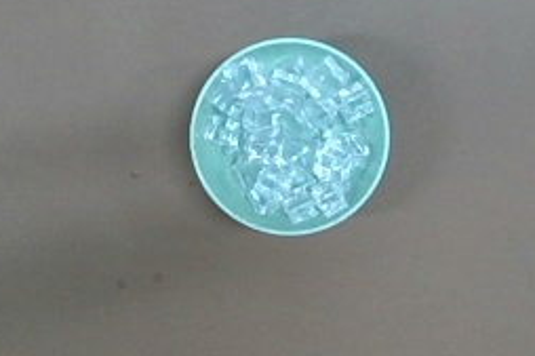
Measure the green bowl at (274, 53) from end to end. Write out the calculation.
True span ≈ 13.4 cm
Endpoints: (190, 136), (388, 136)
Apparent span = 388 − 190 = 198 px
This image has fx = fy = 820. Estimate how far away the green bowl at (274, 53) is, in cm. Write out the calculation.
Depth = focal length × true span ÷ apparent span = 820 × 13.4 ÷ 198 = 55.5 cm
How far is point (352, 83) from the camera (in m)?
0.552
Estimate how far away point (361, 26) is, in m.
0.592
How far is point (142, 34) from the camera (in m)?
0.591
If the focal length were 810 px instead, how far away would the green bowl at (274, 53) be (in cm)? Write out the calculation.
Depth = focal length × true span ÷ apparent span = 810 × 13.4 ÷ 198 = 54.8 cm
